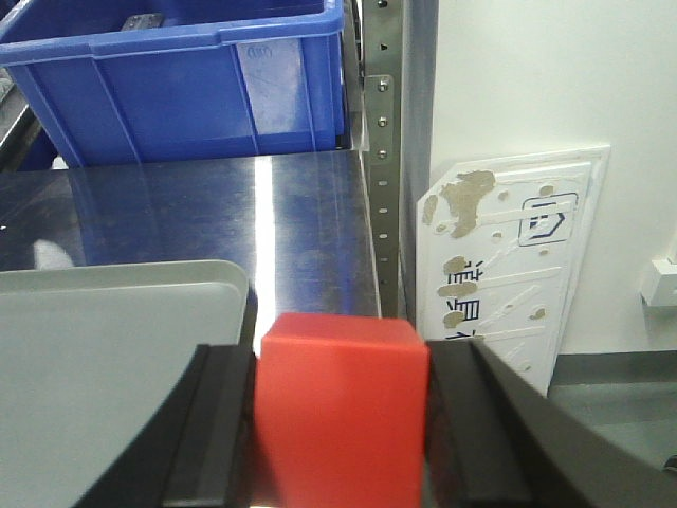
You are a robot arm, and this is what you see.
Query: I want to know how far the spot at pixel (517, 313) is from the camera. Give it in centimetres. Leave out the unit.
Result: 101.4
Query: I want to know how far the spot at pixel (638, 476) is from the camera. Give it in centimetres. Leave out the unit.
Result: 7.1
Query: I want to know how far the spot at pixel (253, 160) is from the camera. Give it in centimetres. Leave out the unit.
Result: 60.3
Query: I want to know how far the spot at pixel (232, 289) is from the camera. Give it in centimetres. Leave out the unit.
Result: 43.4
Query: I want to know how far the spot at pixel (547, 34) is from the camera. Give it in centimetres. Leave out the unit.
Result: 72.2
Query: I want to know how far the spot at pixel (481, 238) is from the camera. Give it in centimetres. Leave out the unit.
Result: 90.5
